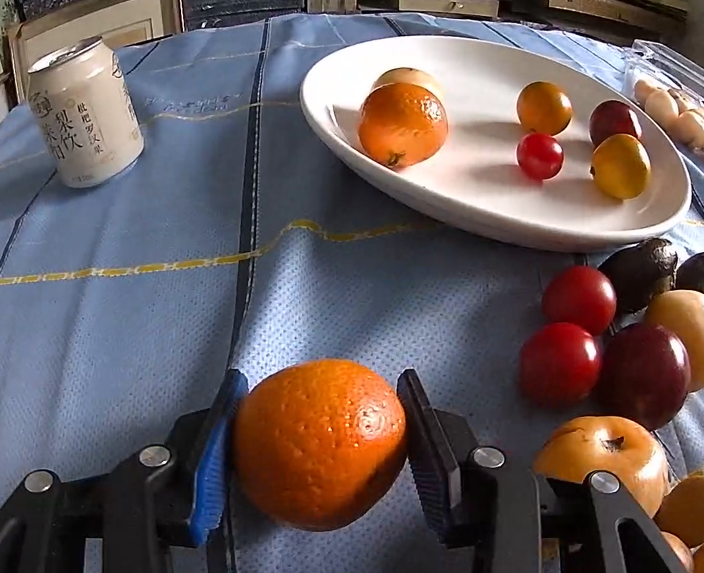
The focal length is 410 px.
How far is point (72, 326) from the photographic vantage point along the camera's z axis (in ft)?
0.502

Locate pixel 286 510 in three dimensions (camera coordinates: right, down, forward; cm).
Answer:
(-1.4, 5.2, 8.3)

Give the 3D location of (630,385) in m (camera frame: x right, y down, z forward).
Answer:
(0.095, 0.034, 0.111)

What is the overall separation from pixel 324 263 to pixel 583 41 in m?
0.658

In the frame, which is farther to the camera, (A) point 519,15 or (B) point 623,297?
(A) point 519,15

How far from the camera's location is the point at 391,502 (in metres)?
0.113

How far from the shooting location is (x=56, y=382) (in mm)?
134

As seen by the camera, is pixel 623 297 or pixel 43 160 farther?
pixel 43 160

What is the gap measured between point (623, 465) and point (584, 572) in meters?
0.046

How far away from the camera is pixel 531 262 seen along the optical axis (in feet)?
0.572

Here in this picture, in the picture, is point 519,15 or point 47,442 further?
point 519,15

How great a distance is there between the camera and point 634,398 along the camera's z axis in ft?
0.361

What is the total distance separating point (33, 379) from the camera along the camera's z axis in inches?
5.27

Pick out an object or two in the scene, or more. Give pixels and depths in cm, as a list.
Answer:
- loose fruit (645, 356): 11.0 cm
- white plate (487, 217): 14.8 cm
- drink can (85, 112): 18.1 cm

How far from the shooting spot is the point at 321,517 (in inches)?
3.25

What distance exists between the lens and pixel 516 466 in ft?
0.241

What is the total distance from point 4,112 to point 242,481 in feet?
5.146

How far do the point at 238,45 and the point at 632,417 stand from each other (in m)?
0.497
